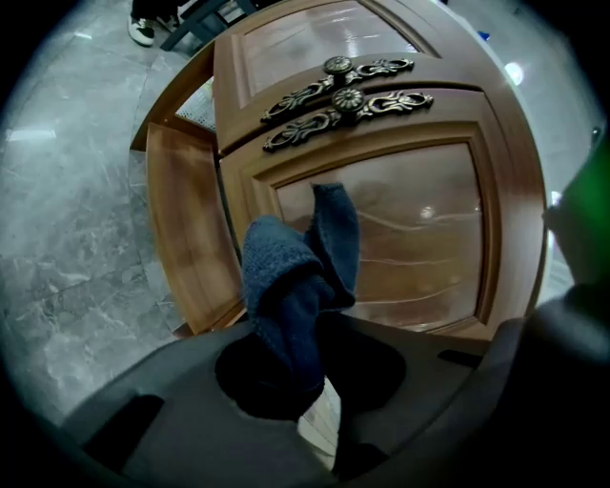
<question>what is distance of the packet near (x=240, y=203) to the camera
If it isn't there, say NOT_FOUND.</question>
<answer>NOT_FOUND</answer>
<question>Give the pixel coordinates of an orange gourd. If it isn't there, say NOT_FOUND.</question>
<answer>NOT_FOUND</answer>
